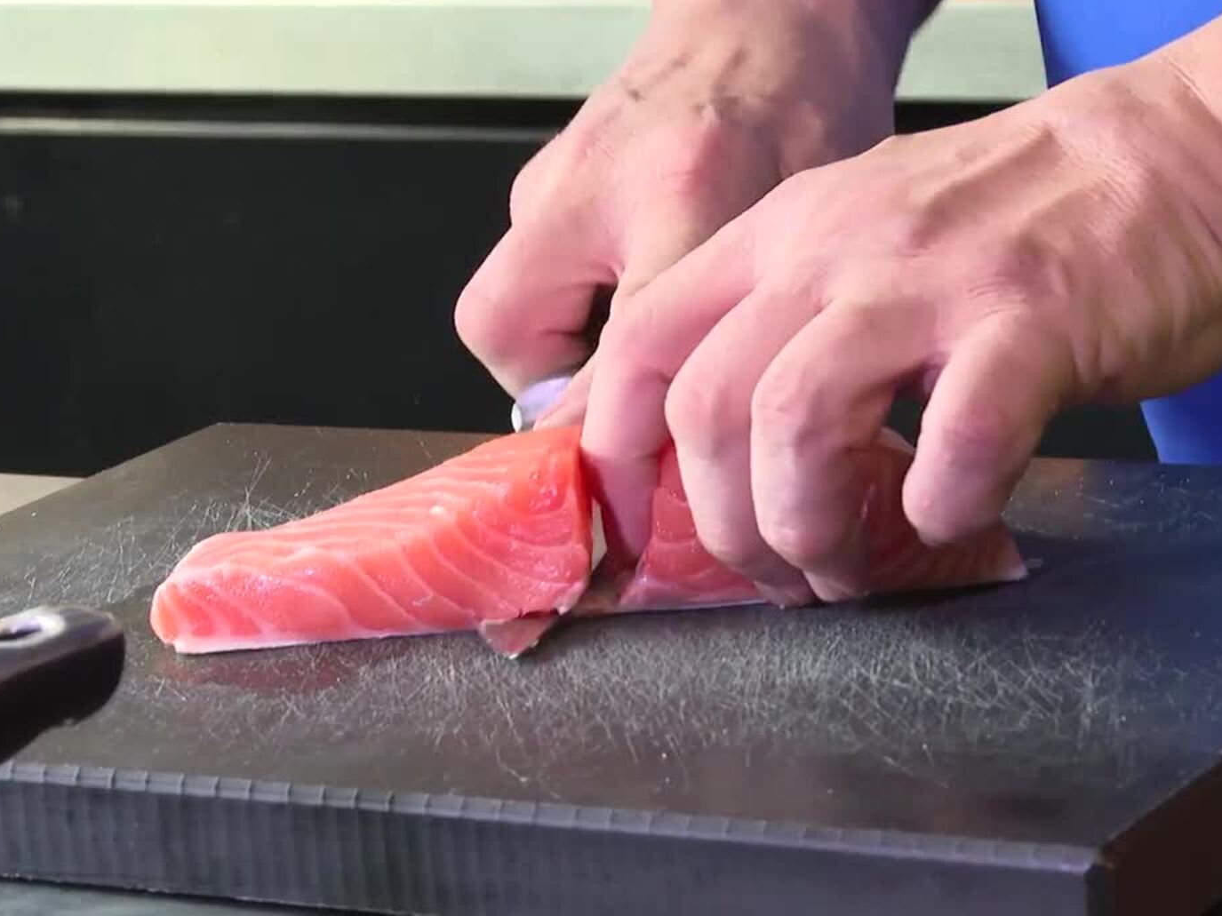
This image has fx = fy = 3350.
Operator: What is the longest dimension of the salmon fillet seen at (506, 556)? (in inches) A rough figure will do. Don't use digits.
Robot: nine inches
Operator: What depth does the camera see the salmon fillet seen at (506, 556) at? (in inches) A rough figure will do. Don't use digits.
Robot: thirty-four inches
